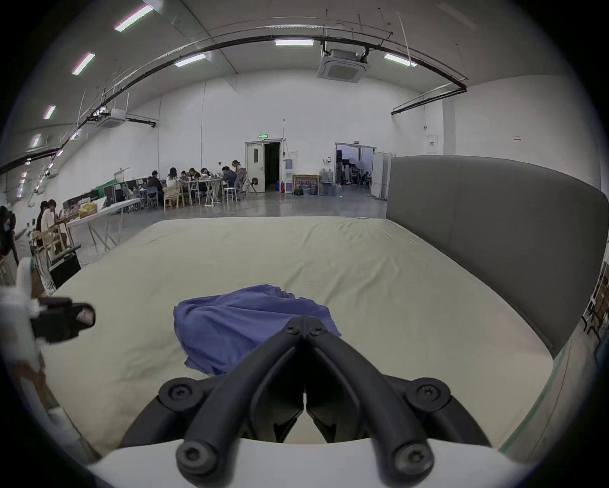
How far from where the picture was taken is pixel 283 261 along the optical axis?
2.230ft

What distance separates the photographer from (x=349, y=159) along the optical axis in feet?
24.130

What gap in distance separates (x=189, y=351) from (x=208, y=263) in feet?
1.399

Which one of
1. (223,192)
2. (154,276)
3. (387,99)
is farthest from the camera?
(387,99)

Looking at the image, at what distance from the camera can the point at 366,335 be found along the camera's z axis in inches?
14.19

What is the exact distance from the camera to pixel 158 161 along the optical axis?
19.749 ft

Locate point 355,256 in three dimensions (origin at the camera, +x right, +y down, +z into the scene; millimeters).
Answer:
(215, 49, 736)

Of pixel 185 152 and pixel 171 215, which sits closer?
pixel 171 215

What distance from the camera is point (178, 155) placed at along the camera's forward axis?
6.095 m

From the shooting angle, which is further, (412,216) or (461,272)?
(412,216)

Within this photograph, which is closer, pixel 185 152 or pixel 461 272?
pixel 461 272

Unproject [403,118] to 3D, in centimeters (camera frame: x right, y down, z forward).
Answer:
(445.6, -562.6, 602.5)

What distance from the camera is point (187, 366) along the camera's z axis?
254 millimetres

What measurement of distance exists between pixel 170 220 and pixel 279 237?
3.554ft

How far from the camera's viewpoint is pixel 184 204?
4799 millimetres

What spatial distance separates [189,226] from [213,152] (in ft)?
23.105

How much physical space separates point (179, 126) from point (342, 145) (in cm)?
729.8

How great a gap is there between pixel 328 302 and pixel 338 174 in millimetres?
7760

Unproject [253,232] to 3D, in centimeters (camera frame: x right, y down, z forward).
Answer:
(-28.5, -6.5, 97.9)

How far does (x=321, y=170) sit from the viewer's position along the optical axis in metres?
6.934

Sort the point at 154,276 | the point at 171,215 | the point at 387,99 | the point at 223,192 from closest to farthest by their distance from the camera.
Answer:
the point at 154,276, the point at 171,215, the point at 223,192, the point at 387,99

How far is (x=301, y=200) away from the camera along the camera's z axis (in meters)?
5.698

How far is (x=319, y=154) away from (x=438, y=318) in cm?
738.0
